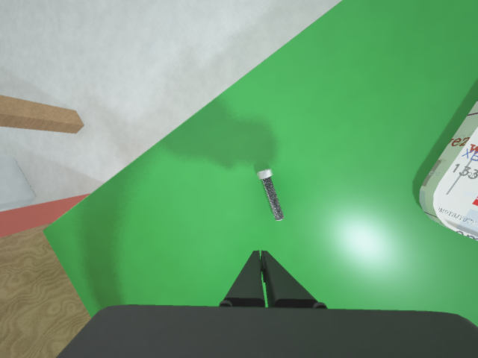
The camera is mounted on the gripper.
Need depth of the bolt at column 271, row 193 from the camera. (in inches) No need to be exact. The bolt at column 271, row 193 sits about 8 in away.
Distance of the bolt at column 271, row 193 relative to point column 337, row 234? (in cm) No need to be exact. Roughly 9 cm in a straight line.
